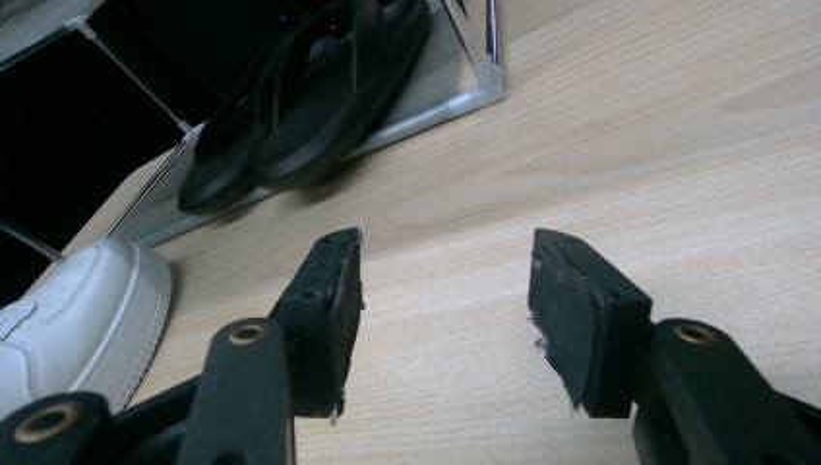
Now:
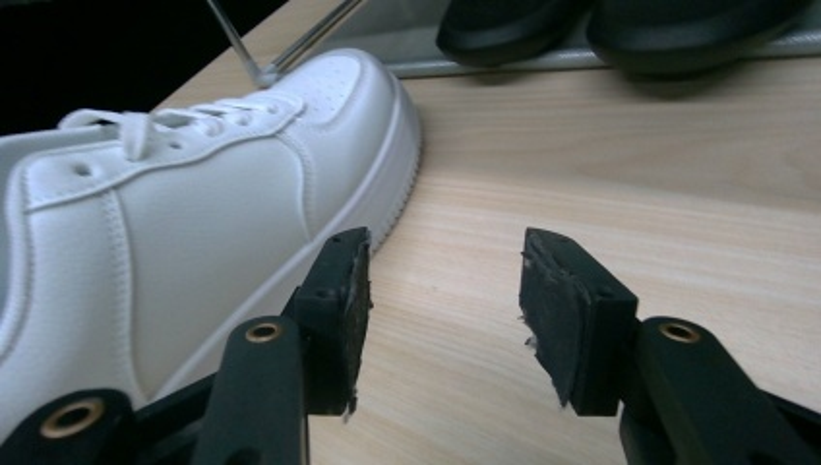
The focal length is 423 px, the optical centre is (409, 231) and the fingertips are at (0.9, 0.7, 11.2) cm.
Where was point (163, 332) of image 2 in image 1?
out of view
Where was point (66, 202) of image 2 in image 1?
out of view
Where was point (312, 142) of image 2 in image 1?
[39, 335]
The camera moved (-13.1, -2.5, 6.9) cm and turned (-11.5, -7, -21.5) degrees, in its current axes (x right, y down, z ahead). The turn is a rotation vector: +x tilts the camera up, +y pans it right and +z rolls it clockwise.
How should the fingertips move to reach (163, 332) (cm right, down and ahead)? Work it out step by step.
Match in image 1: out of view, so can't triangulate
Depth by eye ≈ 13.8 cm
Right of the camera = (x − centre x) × depth / focal length = (163 − 409) × 13.8 / 423 = -8.0 cm
Down from the camera = (y − centre y) × depth / focal length = (332 − 231) × 13.8 / 423 = 3.3 cm
Offset = (right, down, depth) − fingertips = (-8.0, 3.3, 13.8) − (0.9, 0.7, 11.2) = (-8.9, 2.6, 2.6) cm
Between the fingers? no
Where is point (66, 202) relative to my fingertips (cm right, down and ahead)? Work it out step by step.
Match in image 1: out of view, so can't triangulate
Depth by eye ≈ 12.2 cm
Right of the camera = (x − centre x) × depth / focal length = (66 − 409) × 12.2 / 423 = -9.9 cm
Down from the camera = (y − centre y) × depth / focal length = (202 − 231) × 12.2 / 423 = -0.8 cm
Offset = (right, down, depth) − fingertips = (-9.9, -0.8, 12.2) − (0.9, 0.7, 11.2) = (-10.8, -1.5, 1.0) cm
Between the fingers? no
